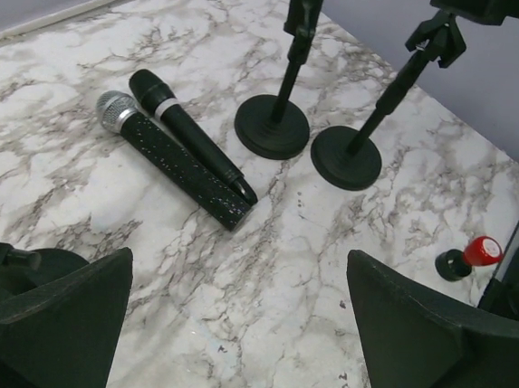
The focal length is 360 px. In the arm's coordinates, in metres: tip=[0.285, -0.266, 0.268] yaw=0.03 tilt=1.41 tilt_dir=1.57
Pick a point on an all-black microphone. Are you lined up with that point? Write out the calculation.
All-black microphone: pixel (150, 90)
Where the gripper would land if it went straight down: (192, 354)
Error right in the picture ≈ -0.086 m
Error up in the picture ≈ 0.306 m
Picture right, in the arm's axes = (cos(yaw), sin(yaw)) = (cos(0.03), sin(0.03)) = (1.000, 0.030)
Picture up, in the arm's axes = (-sin(yaw), cos(yaw)) = (-0.030, 1.000)
Move = error right × picture right + error up × picture up = -0.086 × (1.000, 0.030) + 0.306 × (-0.030, 1.000) = (-0.095, 0.303) m
New position = tip + move = (0.285, -0.266) + (-0.095, 0.303) = (0.190, 0.037) m
Length of the move = √((-0.095)² + 0.303²) = 0.318 m
Lined up (within 0.02 m)? 0.318 ≥ 0.02, so no
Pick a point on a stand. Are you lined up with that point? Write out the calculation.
Stand: pixel (346, 156)
Where the gripper would land if it went straight down: (192, 354)
Error right in the picture ≈ 0.192 m
Error up in the picture ≈ 0.271 m
Picture right, in the arm's axes = (cos(yaw), sin(yaw)) = (cos(0.03), sin(0.03)) = (1.000, 0.030)
Picture up, in the arm's axes = (-sin(yaw), cos(yaw)) = (-0.030, 1.000)
Move = error right × picture right + error up × picture up = 0.192 × (1.000, 0.030) + 0.271 × (-0.030, 1.000) = (0.184, 0.277) m
New position = tip + move = (0.285, -0.266) + (0.184, 0.277) = (0.469, 0.011) m
Length of the move = √(0.184² + 0.277²) = 0.333 m
Lined up (within 0.02 m)? 0.333 ≥ 0.02, so no
